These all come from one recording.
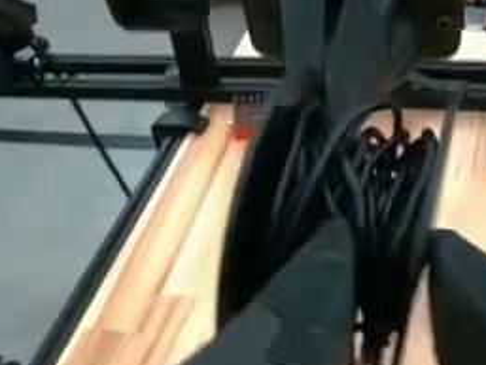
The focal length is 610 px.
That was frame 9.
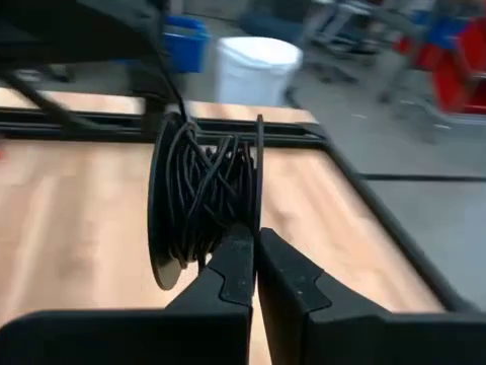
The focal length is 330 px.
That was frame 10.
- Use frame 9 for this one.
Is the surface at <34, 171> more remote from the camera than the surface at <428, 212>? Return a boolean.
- True
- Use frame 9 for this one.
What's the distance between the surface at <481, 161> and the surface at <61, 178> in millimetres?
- 1584 millimetres.
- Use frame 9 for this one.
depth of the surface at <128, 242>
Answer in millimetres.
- 553 millimetres.
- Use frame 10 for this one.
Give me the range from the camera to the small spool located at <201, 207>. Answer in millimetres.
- 117 millimetres.
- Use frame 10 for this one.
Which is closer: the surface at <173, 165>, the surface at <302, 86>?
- The surface at <173, 165>.
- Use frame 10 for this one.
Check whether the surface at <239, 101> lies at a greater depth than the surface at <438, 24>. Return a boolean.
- False
